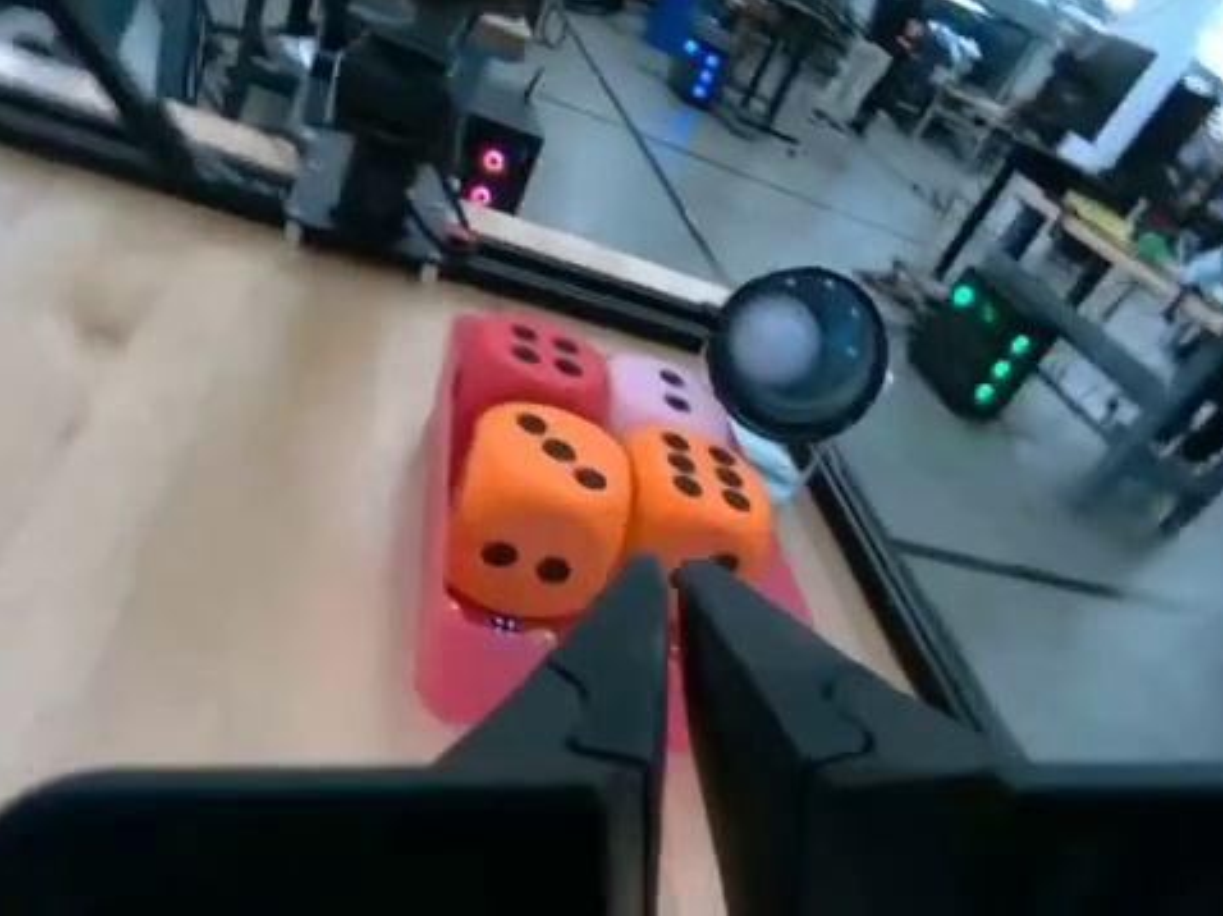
**Tell me the width of the orange die at pixel [541, 507] in the real world.**
Approximately 7.6 cm

**What depth does the camera see the red tray at?**
Approximately 34.8 cm

**From this vantage point, how far off is the orange die at pixel [541, 507]?**
Approximately 36.6 cm

